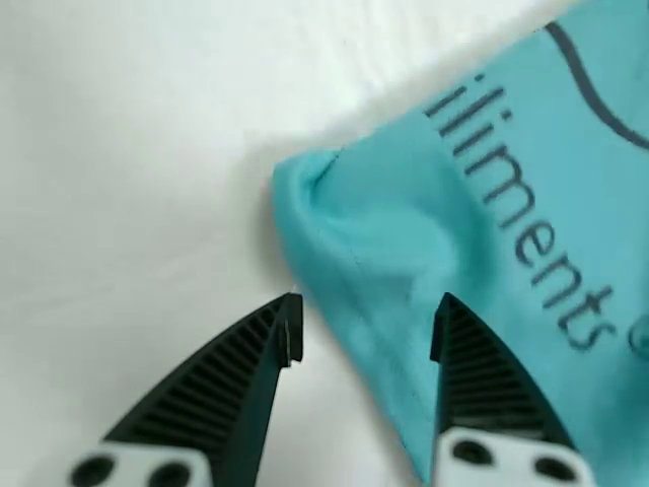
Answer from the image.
Prompt: Quick one: depth of the point at <552, 143>? Roughly is fine.
Response: 0.13 meters

Prompt: So how far away from us is the point at <508, 361> in this picture? Roughly is fine.
Response: 0.10 meters

Prompt: If I drew a straight line from the point at <552, 143> to the point at <182, 24>, how long would it be? Roughly is fine.
Response: 0.12 meters

